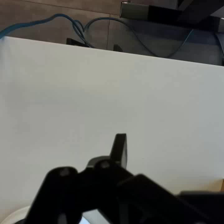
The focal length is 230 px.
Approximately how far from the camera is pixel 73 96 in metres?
0.47

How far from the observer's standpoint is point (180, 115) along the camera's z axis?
17.94 inches

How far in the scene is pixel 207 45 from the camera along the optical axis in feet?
3.58

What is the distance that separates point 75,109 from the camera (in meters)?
0.47

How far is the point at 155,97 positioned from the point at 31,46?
0.26 metres

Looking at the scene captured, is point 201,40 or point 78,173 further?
point 201,40

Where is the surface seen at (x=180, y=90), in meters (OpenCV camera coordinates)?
(0.138, -0.044, 0.444)

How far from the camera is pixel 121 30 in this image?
1.11m

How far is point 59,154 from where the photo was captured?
19.66 inches

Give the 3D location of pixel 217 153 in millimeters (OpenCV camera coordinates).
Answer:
(227, 90, 465)

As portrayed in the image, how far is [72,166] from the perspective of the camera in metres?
0.50

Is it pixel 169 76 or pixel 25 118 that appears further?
pixel 25 118

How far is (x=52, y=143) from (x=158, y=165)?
0.23 meters

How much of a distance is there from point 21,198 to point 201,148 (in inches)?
16.06

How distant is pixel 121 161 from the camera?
12.7 cm

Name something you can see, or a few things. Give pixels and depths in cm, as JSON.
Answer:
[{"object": "countertop", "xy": [163, 102], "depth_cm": 45.4}]

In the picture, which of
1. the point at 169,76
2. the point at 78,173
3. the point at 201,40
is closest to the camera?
the point at 78,173

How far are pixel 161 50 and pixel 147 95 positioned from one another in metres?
0.73
